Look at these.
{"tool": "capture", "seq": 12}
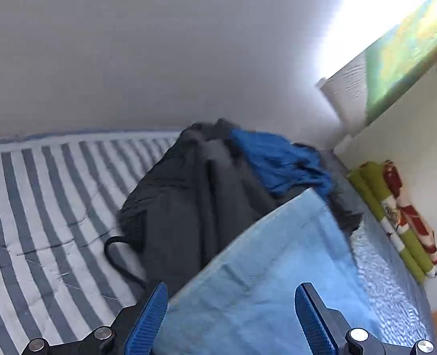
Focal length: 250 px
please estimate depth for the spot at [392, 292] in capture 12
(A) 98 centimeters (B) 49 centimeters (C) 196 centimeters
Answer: (B)
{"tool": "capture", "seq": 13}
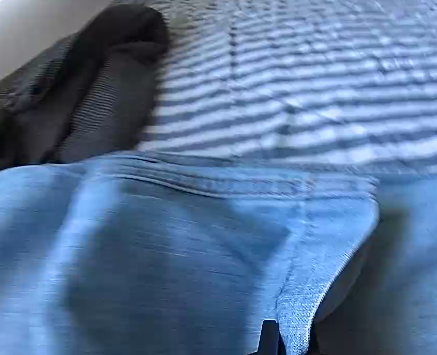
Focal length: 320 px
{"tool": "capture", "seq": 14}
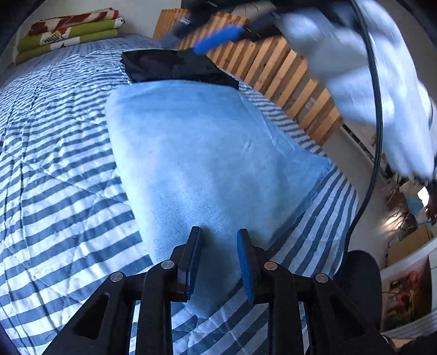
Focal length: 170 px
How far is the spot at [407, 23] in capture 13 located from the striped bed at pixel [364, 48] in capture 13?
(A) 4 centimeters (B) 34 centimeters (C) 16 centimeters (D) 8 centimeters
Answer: (D)
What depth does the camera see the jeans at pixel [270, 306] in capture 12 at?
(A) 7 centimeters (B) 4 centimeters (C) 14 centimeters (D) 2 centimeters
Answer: (C)
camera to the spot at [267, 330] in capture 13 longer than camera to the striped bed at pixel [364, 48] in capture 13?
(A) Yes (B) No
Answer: (B)
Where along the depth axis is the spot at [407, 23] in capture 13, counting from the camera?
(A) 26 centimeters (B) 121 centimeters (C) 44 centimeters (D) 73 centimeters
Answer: (A)
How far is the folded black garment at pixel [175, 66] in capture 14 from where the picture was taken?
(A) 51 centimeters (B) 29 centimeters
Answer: (B)
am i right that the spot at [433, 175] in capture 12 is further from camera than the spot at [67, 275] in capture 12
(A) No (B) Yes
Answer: (B)
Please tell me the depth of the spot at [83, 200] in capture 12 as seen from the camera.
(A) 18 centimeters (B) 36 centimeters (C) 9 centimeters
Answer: (A)
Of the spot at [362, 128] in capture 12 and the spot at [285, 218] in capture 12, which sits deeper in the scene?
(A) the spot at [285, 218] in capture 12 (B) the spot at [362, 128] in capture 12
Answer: (B)
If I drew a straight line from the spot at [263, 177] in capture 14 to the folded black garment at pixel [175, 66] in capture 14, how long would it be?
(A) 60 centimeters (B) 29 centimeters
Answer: (B)
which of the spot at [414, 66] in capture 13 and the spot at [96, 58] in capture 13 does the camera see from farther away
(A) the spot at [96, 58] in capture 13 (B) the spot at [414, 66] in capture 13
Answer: (A)
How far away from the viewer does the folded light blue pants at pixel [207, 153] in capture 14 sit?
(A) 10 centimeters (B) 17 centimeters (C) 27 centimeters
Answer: (B)
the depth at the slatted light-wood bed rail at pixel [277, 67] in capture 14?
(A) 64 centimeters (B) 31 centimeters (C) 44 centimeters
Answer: (C)
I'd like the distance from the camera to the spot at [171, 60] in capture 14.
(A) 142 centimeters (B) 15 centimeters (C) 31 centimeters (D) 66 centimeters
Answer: (C)
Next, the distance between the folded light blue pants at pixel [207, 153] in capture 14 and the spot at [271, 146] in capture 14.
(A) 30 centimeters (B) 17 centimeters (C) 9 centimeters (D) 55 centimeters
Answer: (C)
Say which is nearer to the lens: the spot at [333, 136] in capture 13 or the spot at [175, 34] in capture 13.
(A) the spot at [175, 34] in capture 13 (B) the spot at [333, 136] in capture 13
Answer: (B)
